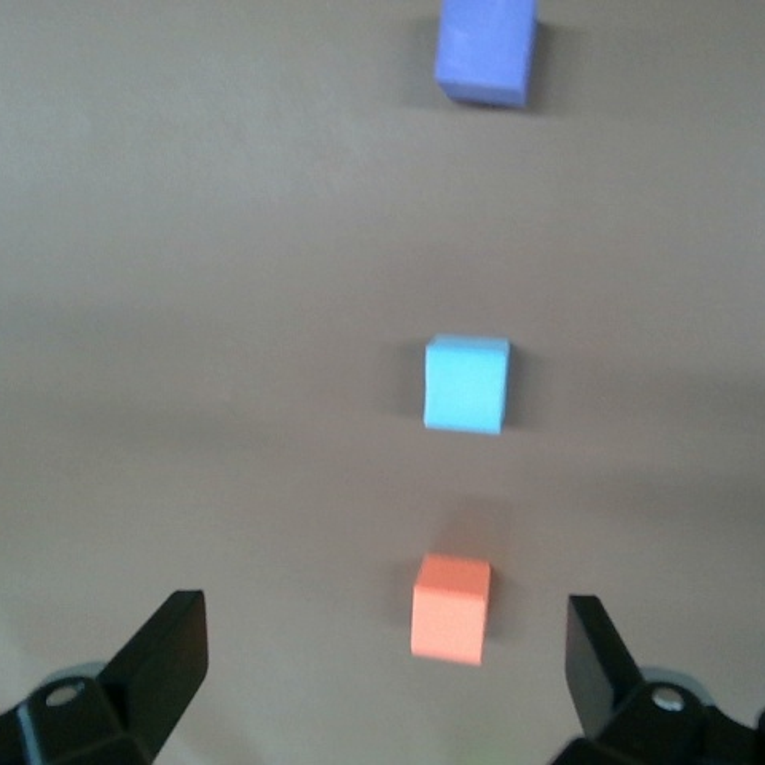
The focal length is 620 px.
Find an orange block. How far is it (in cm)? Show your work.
Pixel: (451, 608)
Opposite edges: (442, 658), (456, 557)
Span in the image = sqrt((456 - 442)^2 + (658 - 557)^2) = 102 px
Physical span: about 8.7 cm
Distance = focal length * physical span / span in the image = 620 * 8.7 / 102 = 52.9 cm
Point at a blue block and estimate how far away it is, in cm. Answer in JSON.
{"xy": [466, 383], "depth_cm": 46.6}
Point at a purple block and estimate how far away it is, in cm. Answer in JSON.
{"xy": [485, 48], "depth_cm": 40.4}
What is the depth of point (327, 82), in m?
0.487
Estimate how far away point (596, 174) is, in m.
0.472
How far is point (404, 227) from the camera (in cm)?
50.5
